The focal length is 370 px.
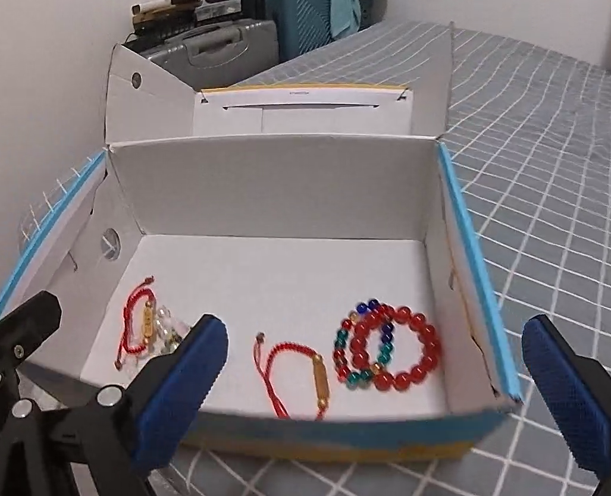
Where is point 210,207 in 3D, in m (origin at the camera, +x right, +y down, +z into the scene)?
(-0.100, -0.040, 0.374)

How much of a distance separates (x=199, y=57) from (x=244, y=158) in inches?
26.35

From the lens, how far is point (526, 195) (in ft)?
1.39

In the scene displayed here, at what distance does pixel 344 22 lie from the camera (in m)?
1.10

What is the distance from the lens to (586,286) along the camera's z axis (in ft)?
0.96

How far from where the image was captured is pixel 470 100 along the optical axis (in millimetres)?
701

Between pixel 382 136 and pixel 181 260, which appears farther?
pixel 181 260

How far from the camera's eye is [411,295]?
0.32 m

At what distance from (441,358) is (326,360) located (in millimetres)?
92

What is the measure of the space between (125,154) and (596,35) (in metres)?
1.28

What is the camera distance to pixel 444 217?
0.27 meters

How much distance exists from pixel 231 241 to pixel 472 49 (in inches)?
38.18

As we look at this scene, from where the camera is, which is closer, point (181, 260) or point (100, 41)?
point (181, 260)

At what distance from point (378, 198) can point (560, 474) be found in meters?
0.29

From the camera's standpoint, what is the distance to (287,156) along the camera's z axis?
0.32 metres

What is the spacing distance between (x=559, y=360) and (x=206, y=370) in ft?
0.32

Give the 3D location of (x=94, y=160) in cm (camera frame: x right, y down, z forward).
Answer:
(-21.6, -8.0, 31.8)

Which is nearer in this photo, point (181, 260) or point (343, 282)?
point (343, 282)

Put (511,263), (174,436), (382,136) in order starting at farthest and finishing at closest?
(511,263), (382,136), (174,436)

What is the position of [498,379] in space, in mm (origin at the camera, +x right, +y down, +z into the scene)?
(88, 65, 148)

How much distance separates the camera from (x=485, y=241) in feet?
1.19

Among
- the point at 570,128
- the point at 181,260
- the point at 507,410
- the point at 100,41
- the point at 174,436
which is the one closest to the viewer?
the point at 174,436

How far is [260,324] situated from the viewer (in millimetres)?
318
